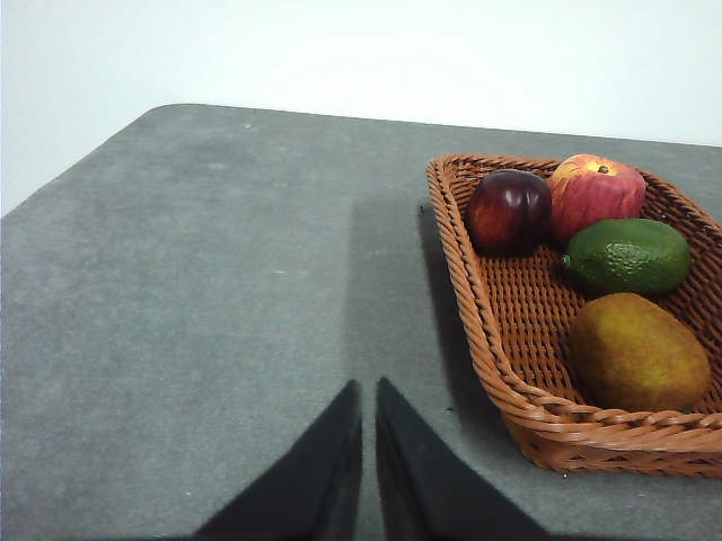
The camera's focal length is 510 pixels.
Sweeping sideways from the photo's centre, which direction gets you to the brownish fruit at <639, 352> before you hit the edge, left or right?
right
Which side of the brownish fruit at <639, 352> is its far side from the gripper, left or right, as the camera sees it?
right
